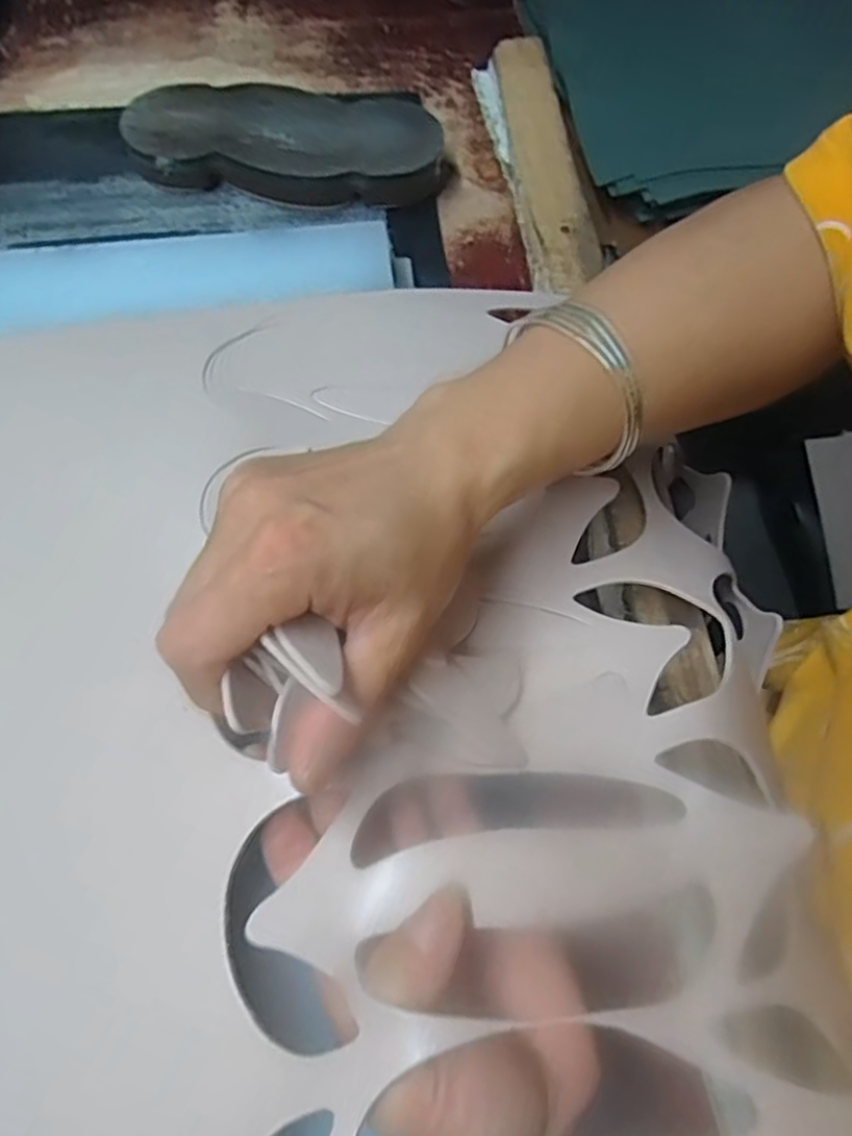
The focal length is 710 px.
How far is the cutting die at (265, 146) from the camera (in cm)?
44.9
